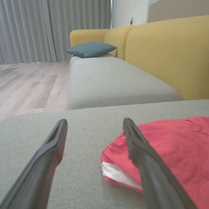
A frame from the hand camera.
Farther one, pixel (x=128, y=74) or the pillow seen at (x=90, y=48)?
pillow seen at (x=90, y=48)
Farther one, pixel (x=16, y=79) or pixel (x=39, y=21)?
pixel (x=39, y=21)
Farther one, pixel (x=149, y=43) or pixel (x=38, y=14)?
pixel (x=38, y=14)
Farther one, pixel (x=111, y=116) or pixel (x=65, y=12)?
pixel (x=65, y=12)
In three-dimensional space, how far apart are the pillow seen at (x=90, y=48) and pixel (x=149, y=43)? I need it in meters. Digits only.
0.79
